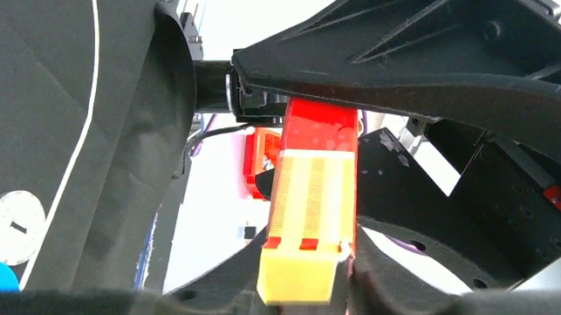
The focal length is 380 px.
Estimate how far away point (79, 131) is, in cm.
25.8
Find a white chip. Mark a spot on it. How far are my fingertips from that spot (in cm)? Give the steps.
Where the fingertips would meet: pixel (314, 223), depth ≈ 14.9 cm
White chip: pixel (12, 226), depth ≈ 19.8 cm
Ahead = object depth − fingertip depth = 19.8 − 14.9 = 4.9 cm
Right of the fingertips ≈ -16.1 cm
Down from the fingertips ≈ 0.8 cm
Straight-line distance = √(ahead² + right² + down²) = √(4.9² + (-16.1)² + 0.8²) = 16.8 cm
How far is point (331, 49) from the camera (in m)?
0.123
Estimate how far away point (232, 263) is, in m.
0.095
